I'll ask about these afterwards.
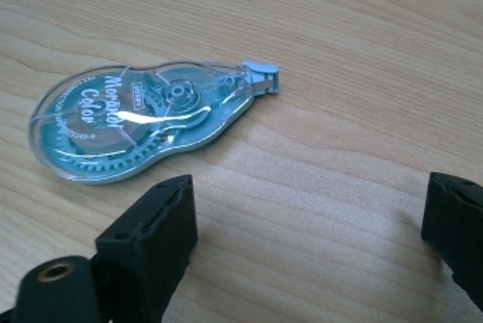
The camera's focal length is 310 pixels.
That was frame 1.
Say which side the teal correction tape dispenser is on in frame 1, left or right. Left
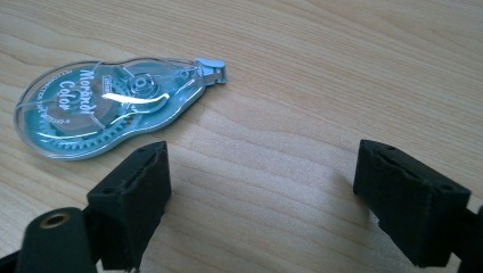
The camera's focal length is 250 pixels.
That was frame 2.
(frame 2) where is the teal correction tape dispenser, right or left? Left
